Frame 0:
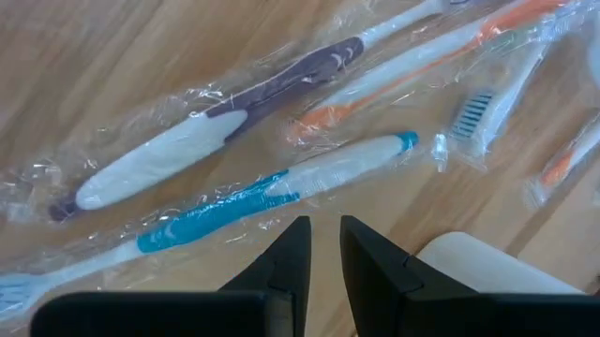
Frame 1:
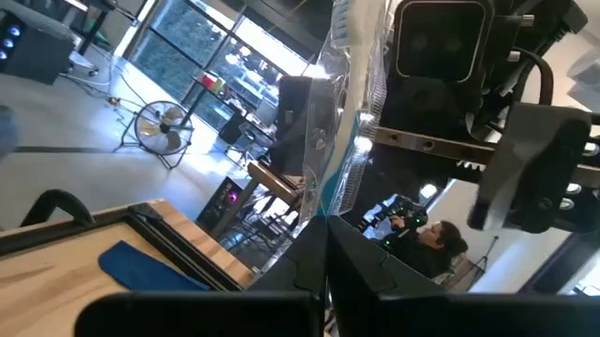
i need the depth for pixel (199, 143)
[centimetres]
roughly 402 centimeters
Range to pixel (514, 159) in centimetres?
roughly 12 centimeters
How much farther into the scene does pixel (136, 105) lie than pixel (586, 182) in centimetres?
roughly 384 centimeters
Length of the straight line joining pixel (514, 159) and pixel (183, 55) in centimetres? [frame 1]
roughly 506 centimeters
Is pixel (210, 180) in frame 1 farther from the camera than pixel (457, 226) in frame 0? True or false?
true
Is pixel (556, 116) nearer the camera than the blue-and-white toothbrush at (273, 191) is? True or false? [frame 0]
false
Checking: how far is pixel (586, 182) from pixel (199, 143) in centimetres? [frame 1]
roughly 417 centimeters
